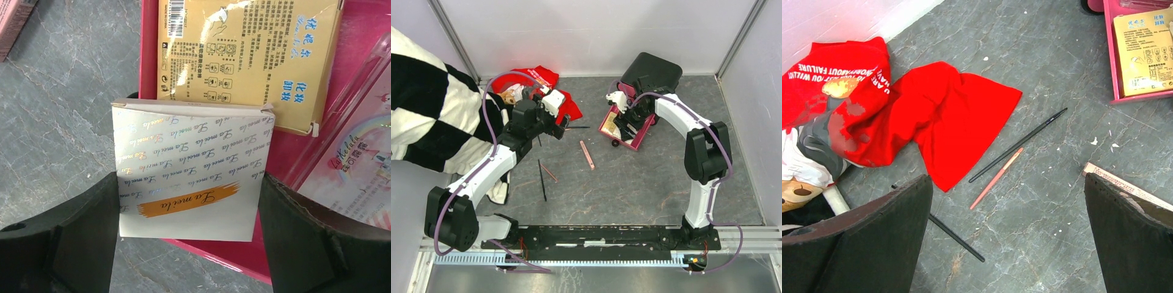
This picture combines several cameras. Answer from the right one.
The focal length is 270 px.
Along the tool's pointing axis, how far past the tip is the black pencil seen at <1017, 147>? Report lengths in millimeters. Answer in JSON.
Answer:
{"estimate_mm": 142}
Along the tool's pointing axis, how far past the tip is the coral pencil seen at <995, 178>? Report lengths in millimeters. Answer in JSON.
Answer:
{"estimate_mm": 106}
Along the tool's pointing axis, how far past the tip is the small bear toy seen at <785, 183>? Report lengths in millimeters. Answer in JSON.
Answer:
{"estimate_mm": 94}
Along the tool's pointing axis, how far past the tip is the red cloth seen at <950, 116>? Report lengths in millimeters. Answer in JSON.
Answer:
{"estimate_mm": 194}
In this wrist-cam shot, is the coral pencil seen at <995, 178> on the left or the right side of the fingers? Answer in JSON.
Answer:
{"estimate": "left"}
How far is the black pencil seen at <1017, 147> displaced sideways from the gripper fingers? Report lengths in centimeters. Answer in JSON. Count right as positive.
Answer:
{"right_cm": 1}
